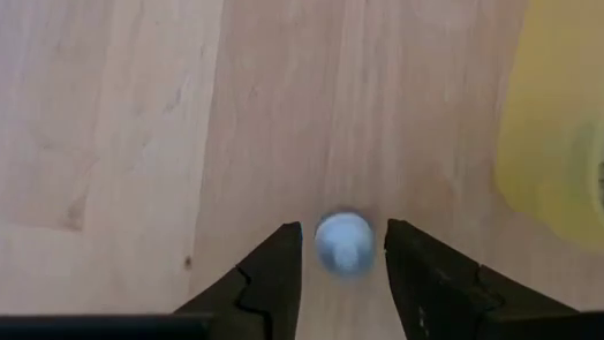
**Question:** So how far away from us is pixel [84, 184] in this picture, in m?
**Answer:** 0.151 metres

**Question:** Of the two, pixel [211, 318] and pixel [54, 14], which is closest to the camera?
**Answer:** Pixel [211, 318]

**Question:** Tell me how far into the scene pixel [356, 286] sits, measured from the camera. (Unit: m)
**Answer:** 0.139 metres

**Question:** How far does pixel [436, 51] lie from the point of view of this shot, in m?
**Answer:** 0.140 metres

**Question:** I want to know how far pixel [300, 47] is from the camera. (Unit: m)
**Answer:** 0.145 metres

